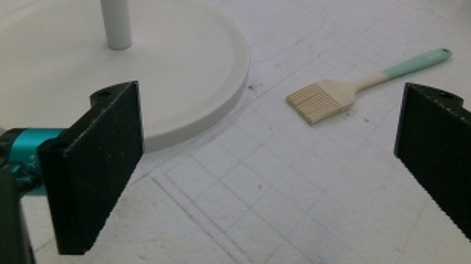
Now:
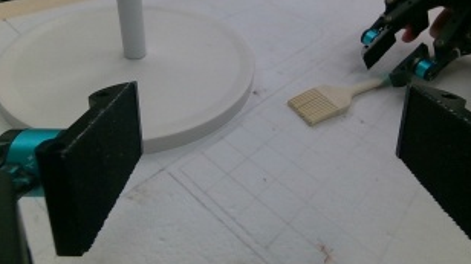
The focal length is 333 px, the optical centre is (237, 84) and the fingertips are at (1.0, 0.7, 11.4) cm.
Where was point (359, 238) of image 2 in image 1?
[364, 255]
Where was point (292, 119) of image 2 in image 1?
[291, 118]
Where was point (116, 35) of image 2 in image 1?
[99, 23]
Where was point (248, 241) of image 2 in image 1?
[240, 260]
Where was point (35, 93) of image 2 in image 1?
[5, 87]
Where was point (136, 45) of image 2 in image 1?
[121, 34]
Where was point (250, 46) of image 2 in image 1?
[245, 36]
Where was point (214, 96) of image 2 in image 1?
[206, 92]
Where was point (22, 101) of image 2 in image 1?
out of view
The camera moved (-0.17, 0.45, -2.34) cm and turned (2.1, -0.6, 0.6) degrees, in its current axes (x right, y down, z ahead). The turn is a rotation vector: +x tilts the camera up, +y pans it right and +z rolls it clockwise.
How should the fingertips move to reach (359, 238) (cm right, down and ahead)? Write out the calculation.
Same point in image 1: (364, 255)
Lens distortion: small
Corrected for the turn = (364, 255) rotated by (-2.1, 0.6, -0.6) degrees = (372, 270)
Parallax in y = 270 - 238 = 32 px
Pixels from centre = 270 - 84 = 186 px
Depth = (focal length * move down - pixels from centre * move ahead) / parallax = (333 * 0.45 - 186 * (-2.34)) / 32 = (149.85 - (-435.24)) / 32 = 585.09 / 32 = 18.3 cm
Right of the camera = (x - centre x) * depth / focal length = (359 - 237) * 18.3 / 333 = 6.7 cm
Down from the camera = (y - centre y) * depth / focal length = (238 - 84) * 18.3 / 333 = 8.5 cm
Offset = (right, down, depth) - fingertips = (6.7, 8.5, 18.3) - (1.0, 0.7, 11.4) = (5.7, 7.8, 6.9) cm
Would the fingertips close on that exact spot? no
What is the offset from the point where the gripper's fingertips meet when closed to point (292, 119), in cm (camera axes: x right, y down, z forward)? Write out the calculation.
Same point in image 1: (291, 118)
Lens distortion: small, but the shift is too small to rely on once the turn is undone
Depth by eye ~ 25.8 cm
Right of the camera = (x - centre x) * depth / focal length = (292 - 237) * 25.8 / 333 = 4.3 cm
Down from the camera = (y - centre y) * depth / focal length = (119 - 84) * 25.8 / 333 = 2.7 cm
Offset = (right, down, depth) - fingertips = (4.3, 2.7, 25.8) - (1.0, 0.7, 11.4) = (3.3, 2.0, 14.4) cm
Would the fingertips close on that exact spot? no
